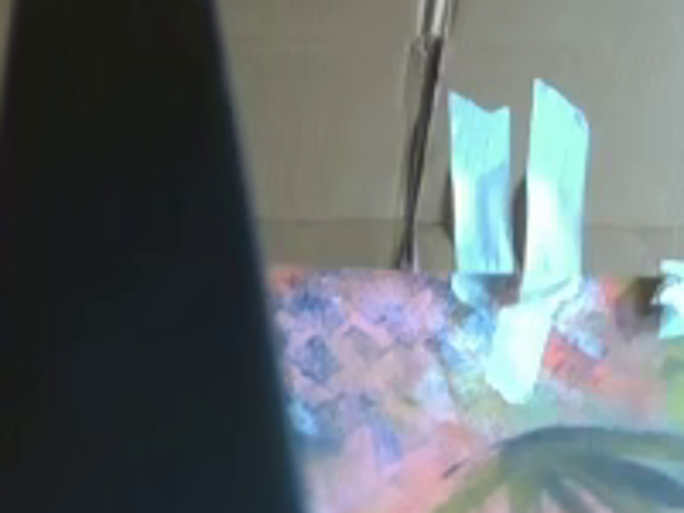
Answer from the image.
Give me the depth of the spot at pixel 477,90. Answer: 96.3 cm or so.
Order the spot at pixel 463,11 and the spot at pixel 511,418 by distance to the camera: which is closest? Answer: Closer: the spot at pixel 463,11
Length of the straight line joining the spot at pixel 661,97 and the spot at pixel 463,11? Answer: It comes to 19.3 cm.
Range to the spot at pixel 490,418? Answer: Maybe 115.7 cm.
